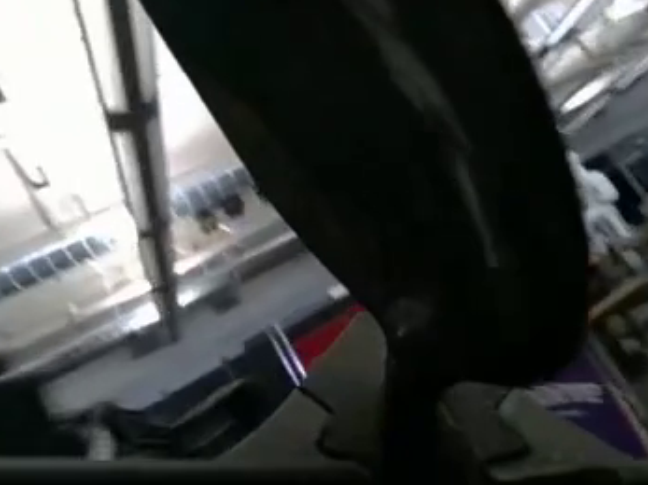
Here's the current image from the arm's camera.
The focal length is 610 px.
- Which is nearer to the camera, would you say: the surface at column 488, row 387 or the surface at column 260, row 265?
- the surface at column 488, row 387
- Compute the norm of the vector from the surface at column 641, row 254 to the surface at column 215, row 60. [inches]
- 146.3 inches
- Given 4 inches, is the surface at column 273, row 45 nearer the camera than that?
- yep
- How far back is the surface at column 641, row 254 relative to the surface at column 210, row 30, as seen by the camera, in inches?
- 128.5 inches
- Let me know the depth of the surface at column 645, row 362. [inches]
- 145.5 inches
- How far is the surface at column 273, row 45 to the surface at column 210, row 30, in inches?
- 0.3 inches
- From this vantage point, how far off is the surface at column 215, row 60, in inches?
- 2.6 inches
